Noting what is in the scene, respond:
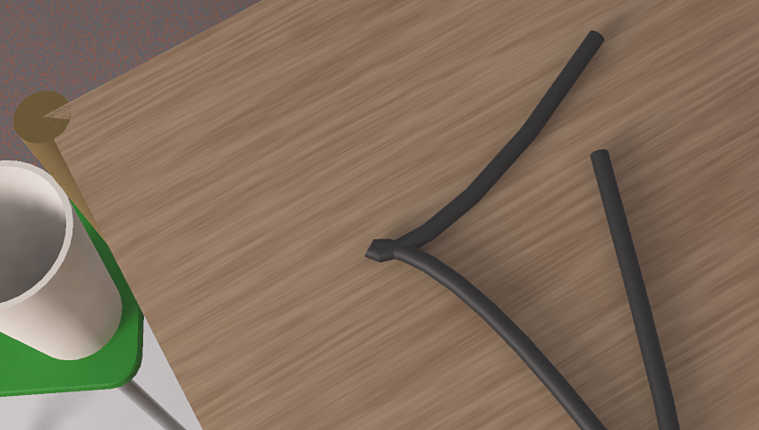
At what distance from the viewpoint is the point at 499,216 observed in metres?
0.357

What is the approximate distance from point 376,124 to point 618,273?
0.295 feet

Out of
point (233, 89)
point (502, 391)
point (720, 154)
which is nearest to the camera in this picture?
point (502, 391)

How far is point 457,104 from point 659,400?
11.3cm

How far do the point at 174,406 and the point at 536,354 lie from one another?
1.747 feet

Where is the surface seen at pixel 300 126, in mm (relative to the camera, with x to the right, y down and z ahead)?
(-26, -28, 375)

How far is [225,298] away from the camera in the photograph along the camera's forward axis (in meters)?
0.354

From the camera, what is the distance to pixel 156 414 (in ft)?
2.202

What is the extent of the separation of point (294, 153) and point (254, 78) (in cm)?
3.2

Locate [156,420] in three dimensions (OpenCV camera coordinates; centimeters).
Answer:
(-13.1, 12.1, 68.2)

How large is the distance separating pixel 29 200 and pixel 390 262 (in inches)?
9.96

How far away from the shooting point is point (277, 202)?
1.199 feet

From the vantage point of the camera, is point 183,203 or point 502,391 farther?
point 183,203

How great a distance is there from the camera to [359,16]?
0.390 meters

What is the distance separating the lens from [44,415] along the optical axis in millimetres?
827

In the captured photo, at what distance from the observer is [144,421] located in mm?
819

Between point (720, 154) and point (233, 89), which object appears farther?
point (233, 89)

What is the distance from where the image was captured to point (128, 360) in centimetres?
59.0

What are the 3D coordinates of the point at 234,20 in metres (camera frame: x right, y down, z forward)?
(-0.049, -0.066, 0.394)

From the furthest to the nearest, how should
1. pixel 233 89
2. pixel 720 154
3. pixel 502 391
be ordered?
pixel 233 89, pixel 720 154, pixel 502 391

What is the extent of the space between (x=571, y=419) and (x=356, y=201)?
0.094m

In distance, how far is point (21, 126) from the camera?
38.5 cm

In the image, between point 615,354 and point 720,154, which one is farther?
point 720,154
